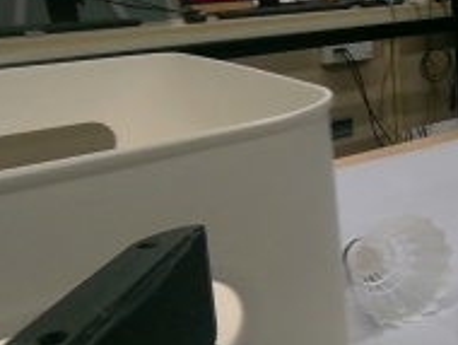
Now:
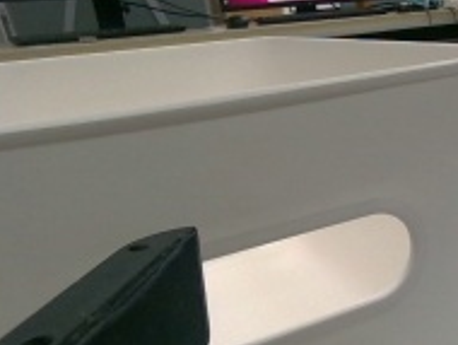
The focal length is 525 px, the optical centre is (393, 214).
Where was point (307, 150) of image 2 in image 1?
[102, 223]
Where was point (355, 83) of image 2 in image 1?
[155, 150]
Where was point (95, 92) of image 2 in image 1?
out of view
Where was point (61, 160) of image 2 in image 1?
out of view
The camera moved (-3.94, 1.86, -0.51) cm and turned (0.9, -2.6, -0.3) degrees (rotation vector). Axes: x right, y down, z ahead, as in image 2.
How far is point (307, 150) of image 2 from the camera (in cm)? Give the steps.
In image 1: (102, 223)
Lens distortion: small
Corrected for the turn = (102, 223) rotated by (-0.9, 2.6, 0.3) degrees = (132, 230)
Parallax in x = 132 - 307 = -175 px
Pixels from centre = 132 - 393 = -261 px
Depth = (focal length * move right - pixels from centre * move ahead) / parallax = (525 * (-3.94) - (-261) * (-0.51)) / (-175) = (-2068.5 - 133.11) / (-175) = -2201.61 / (-175) = 12.6 cm
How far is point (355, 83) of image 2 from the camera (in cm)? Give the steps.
In image 1: (155, 150)
Lens distortion: small
Corrected for the turn = (155, 150) rotated by (-0.9, 2.6, 0.3) degrees = (184, 158)
Parallax in x = 184 - 355 = -171 px
Pixels from centre = 184 - 393 = -209 px
Depth = (focal length * move right - pixels from centre * move ahead) / parallax = (525 * (-3.94) - (-209) * (-0.51)) / (-171) = (-2068.5 - 106.59) / (-171) = -2175.09 / (-171) = 12.7 cm
